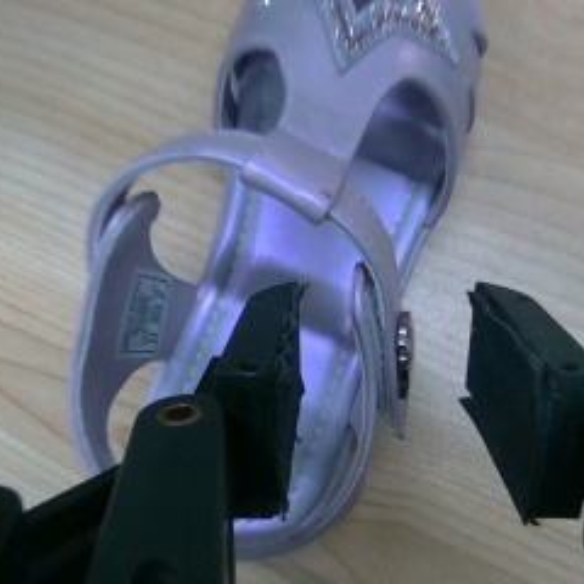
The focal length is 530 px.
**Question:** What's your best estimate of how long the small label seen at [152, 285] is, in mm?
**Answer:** 20 mm.

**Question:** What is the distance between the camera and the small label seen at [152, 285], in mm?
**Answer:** 119 mm.

